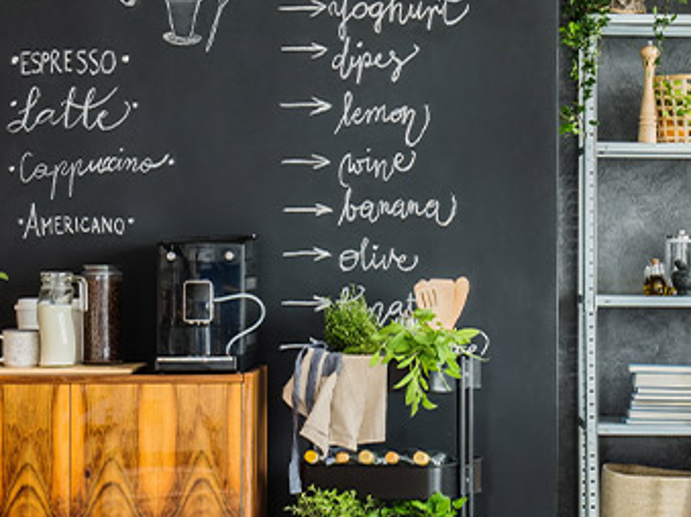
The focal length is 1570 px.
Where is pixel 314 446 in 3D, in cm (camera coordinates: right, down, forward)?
(-9, 56, 468)

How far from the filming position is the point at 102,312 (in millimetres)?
4689

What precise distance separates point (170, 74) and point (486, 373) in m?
1.32

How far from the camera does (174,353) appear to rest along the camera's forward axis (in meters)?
4.54

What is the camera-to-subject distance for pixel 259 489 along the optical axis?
4623 mm

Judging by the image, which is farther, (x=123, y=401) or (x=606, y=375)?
(x=606, y=375)

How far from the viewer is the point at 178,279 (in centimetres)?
459

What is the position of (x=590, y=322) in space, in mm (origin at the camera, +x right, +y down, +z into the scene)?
(858, 226, 5474)

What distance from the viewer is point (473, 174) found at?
478 centimetres

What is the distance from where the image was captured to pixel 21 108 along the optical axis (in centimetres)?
491

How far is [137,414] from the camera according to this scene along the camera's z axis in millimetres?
4462

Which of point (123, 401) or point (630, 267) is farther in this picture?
point (630, 267)

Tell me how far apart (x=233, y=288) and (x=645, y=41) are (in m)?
2.00

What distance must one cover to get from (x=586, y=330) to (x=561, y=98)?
0.87 meters

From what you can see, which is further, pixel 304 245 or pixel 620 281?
pixel 620 281

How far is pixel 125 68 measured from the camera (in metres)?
4.89

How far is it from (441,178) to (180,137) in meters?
0.80

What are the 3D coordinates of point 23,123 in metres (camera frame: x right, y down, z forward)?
(-0.96, -0.41, 4.92)

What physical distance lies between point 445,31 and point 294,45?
0.46m

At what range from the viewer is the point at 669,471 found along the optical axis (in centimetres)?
557

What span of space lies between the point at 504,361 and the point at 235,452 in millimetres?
872
